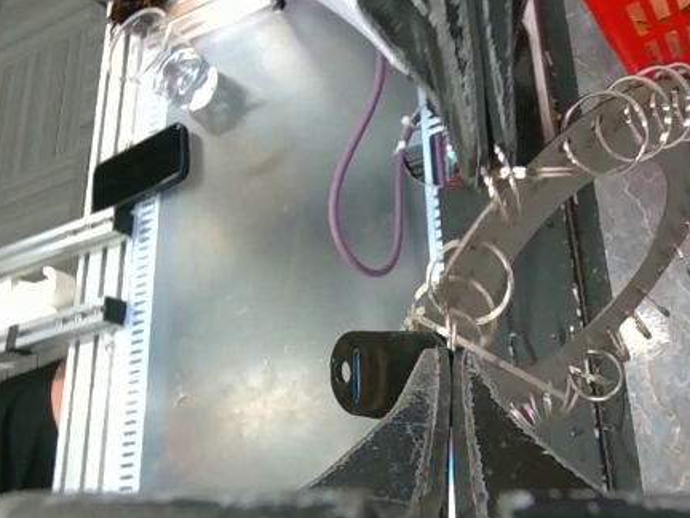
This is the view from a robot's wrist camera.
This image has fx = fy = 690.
Input: From the camera's point of view, is the point at [302, 251] more than 200 cm away?
Output: No.
Input: What's the depth to the point at [98, 333]? (in centimetres)
Output: 82.2 cm.
Input: Could you work out the distance between the point at [10, 19] and the point at [400, 16]? (in centimetres)
Output: 316.9 cm.
Input: The point at [462, 162] is less than 11 cm from camera, true?
Output: No.
Input: The point at [502, 24] or the point at [400, 16]: which one is nearer the camera?
Output: The point at [502, 24].
Input: how far away is the point at [10, 19] from the camera in this shot
(in centimetres)
Output: 295.0 cm.
